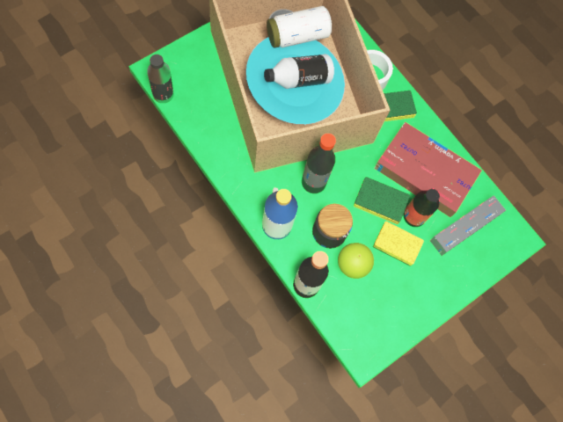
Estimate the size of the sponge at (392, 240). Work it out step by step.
Actual span ≈ 9.6 cm
Edges: (378, 234), (417, 253)
Apparent span = √((417 - 378)² + (253 - 234)²) = 43 px
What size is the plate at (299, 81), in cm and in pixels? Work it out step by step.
Actual span ≈ 23.5 cm
Edges: (247, 79), (344, 84)
Apparent span = √((344 - 247)² + (84 - 79)²) = 97 px
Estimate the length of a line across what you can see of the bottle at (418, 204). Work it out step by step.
Actual span ≈ 5.3 cm
Edges: (412, 199), (431, 215)
Apparent span = √((431 - 412)² + (215 - 199)²) = 25 px
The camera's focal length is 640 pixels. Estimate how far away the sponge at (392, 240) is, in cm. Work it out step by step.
Distance = focal length × actual span / apparent span = 640 × 9.6 / 43 = 142.9 cm
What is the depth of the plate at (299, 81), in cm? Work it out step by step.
Distance = focal length × actual span / apparent span = 640 × 23.5 / 97 = 155.1 cm
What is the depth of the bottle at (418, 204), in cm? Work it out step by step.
Distance = focal length × actual span / apparent span = 640 × 5.3 / 25 = 135.7 cm
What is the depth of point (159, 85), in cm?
146.9
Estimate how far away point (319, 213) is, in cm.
139.1
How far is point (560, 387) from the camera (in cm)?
215.2
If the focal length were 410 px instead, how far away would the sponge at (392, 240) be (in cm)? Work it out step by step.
Distance = focal length × actual span / apparent span = 410 × 9.6 / 43 = 91.5 cm
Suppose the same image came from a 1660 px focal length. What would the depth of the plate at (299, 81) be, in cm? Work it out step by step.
Distance = focal length × actual span / apparent span = 1660 × 23.5 / 97 = 402.2 cm
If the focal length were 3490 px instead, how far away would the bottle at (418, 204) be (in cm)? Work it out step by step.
Distance = focal length × actual span / apparent span = 3490 × 5.3 / 25 = 739.9 cm
